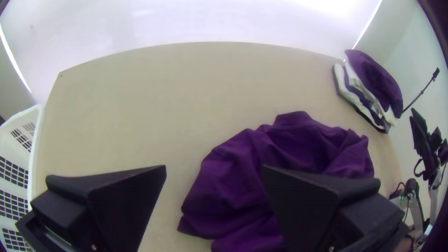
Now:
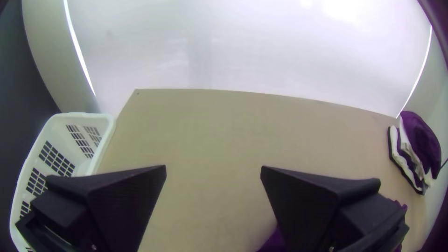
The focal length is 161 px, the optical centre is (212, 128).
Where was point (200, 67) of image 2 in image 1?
[118, 33]
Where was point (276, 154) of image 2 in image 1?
[194, 98]
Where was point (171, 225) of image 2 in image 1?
hidden
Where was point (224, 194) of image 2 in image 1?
[141, 150]
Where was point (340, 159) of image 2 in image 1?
[274, 95]
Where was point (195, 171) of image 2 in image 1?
[112, 132]
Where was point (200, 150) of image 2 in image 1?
[115, 111]
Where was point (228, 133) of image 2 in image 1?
[142, 88]
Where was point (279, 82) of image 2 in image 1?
[201, 31]
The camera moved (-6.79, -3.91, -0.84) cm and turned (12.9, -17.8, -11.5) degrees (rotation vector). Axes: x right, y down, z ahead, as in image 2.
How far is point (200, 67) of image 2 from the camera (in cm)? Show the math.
In image 1: (118, 33)
Lens distortion: too large to triangulate
Estimated depth: about 53.5 cm
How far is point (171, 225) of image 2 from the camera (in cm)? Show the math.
In image 1: hidden, so can't triangulate
Estimated depth: about 22.5 cm
